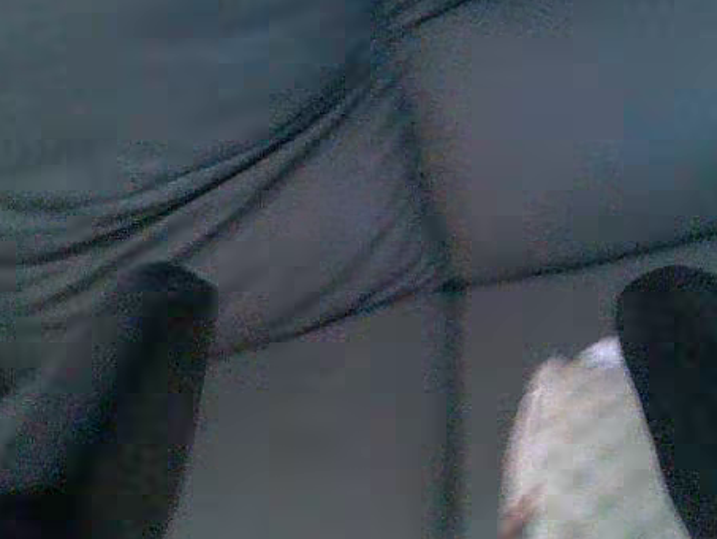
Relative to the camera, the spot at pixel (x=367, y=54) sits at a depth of 56.8 cm.
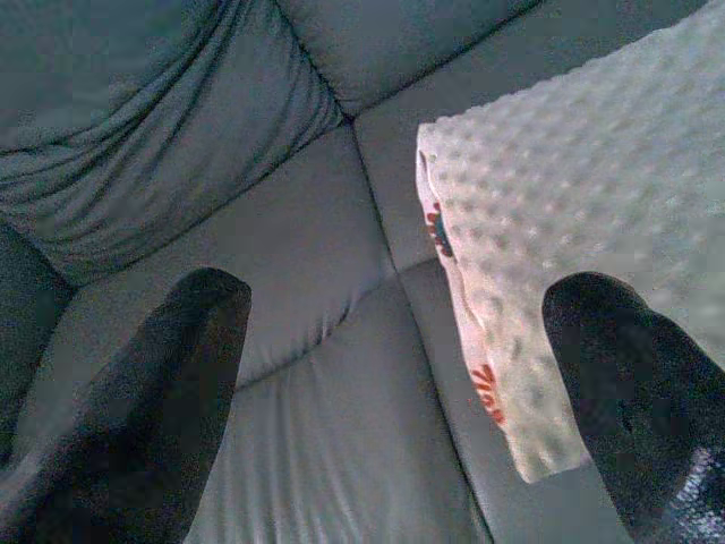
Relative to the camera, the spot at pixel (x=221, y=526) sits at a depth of 36.9 cm.
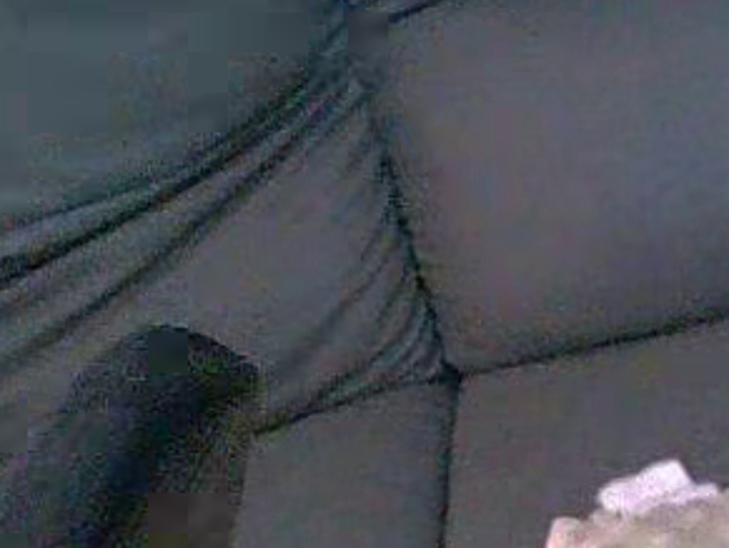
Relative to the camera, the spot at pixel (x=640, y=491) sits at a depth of 49.5 cm.
